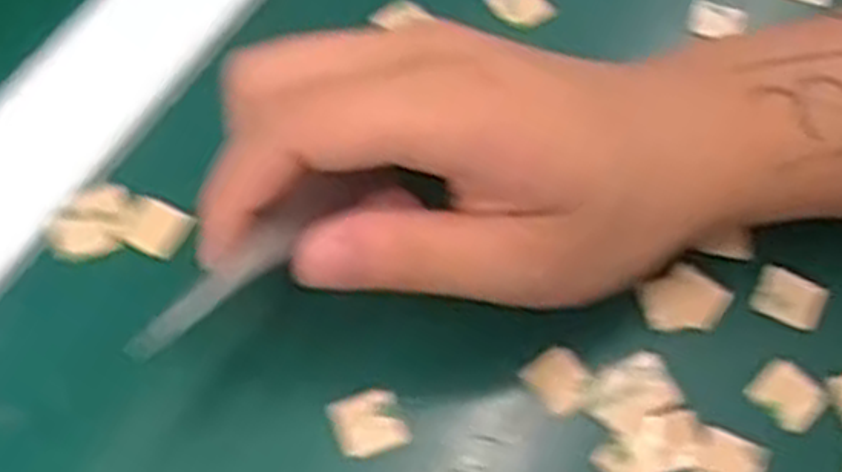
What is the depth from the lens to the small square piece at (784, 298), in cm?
33.2
